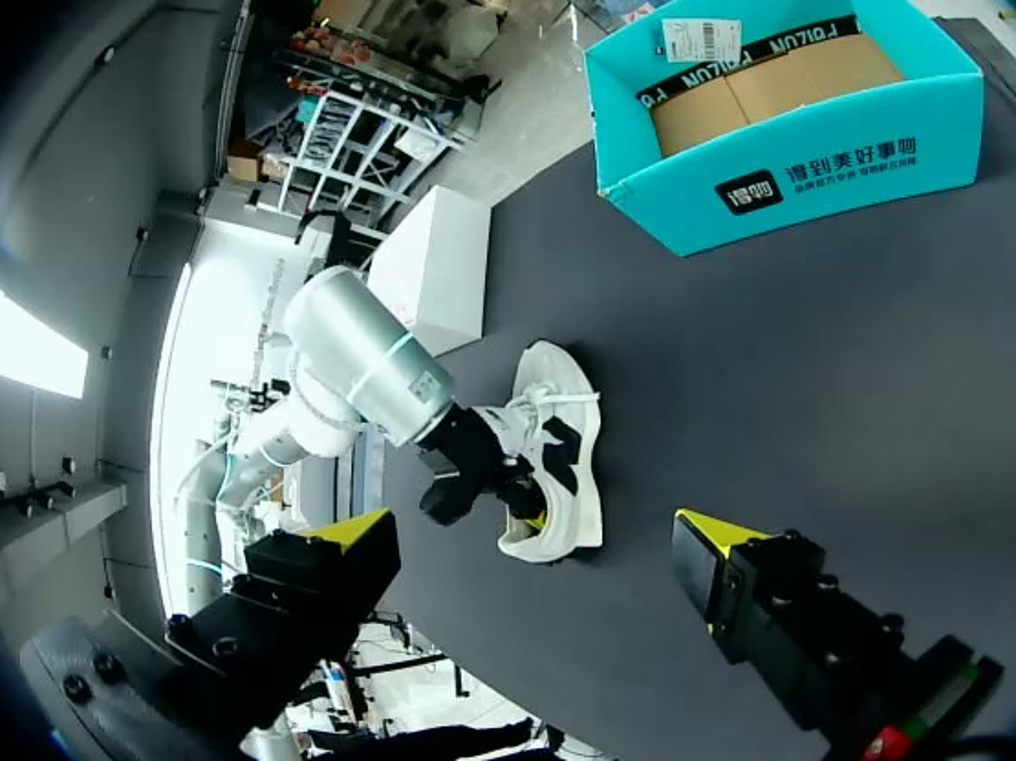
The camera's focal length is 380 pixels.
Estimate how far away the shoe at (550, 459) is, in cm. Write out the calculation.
True size ≈ 27.4 cm
Edge pixels: (550, 342), (550, 560)
Size in the image = 560 − 342 = 218 px
Depth = focal length × true size ÷ size in the image = 380 × 27.4 ÷ 218 = 47.8 cm
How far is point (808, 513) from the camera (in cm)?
27.7
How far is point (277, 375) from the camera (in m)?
3.619
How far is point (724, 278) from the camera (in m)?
0.382
